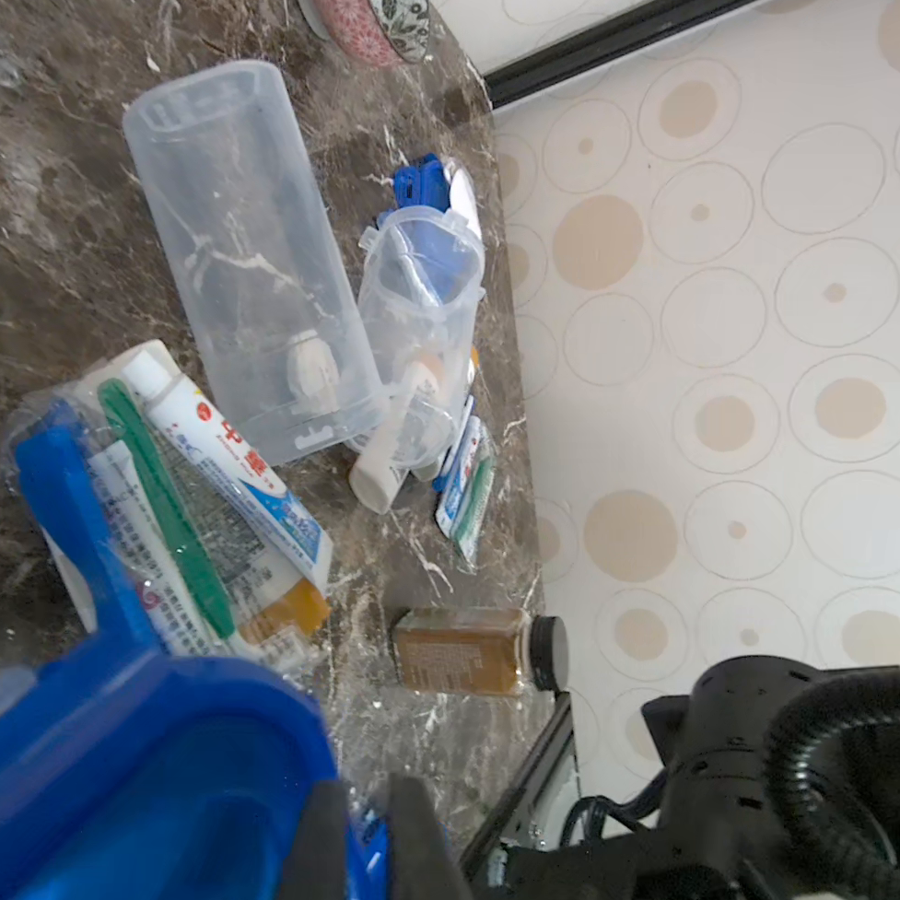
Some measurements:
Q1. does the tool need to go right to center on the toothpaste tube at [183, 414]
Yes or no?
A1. no

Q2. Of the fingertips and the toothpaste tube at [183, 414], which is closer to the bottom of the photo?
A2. the fingertips

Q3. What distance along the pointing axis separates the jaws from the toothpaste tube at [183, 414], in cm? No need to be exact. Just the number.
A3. 13

